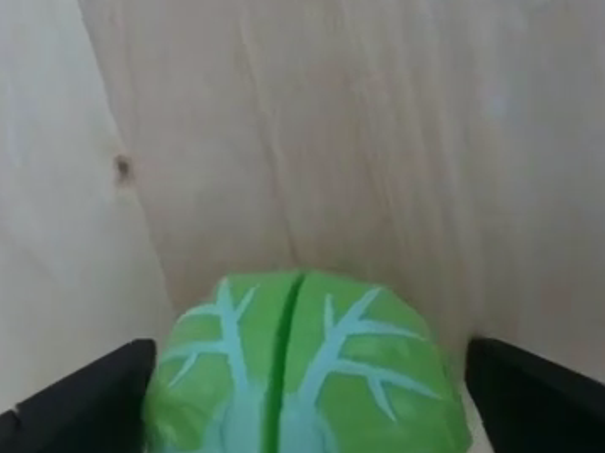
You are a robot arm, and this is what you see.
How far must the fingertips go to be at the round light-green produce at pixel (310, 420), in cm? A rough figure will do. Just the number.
4

